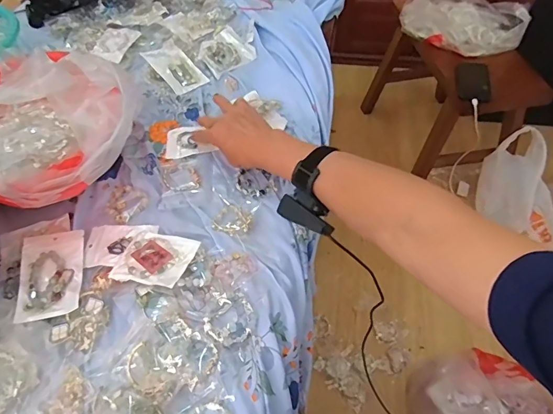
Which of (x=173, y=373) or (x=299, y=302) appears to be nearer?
(x=173, y=373)

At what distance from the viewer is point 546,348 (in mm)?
245

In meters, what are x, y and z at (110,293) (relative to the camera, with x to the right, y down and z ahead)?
(-0.209, 0.109, 0.485)

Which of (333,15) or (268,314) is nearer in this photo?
(268,314)

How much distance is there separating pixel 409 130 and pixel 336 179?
134.0 centimetres

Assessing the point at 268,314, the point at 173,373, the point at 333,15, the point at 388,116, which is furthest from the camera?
the point at 388,116

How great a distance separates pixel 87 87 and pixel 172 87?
0.240m

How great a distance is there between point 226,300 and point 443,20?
1.139 m

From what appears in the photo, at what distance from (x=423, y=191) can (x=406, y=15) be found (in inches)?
44.01

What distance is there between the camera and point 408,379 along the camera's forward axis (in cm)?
106.7

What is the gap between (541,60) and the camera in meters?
1.452

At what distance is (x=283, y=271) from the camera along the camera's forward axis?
0.506 meters

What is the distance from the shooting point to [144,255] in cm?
50.8

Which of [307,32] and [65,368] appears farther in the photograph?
[307,32]

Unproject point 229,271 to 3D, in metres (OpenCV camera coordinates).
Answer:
(-0.060, 0.083, 0.502)

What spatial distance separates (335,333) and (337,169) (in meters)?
0.831

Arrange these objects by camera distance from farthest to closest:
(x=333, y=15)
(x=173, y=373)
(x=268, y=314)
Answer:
(x=333, y=15) > (x=268, y=314) > (x=173, y=373)

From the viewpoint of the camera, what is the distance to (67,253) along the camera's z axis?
1.697 feet

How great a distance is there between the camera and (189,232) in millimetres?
535

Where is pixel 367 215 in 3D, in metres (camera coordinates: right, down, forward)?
(0.090, 0.009, 0.404)

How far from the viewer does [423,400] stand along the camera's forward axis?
97.2cm

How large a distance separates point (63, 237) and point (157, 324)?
20.5 centimetres

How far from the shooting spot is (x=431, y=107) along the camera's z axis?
1802mm
